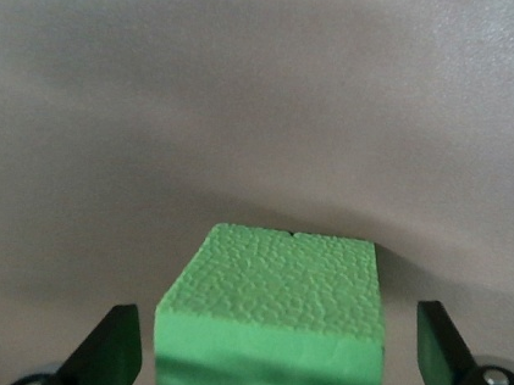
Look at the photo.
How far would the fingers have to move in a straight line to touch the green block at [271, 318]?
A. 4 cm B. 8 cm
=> A
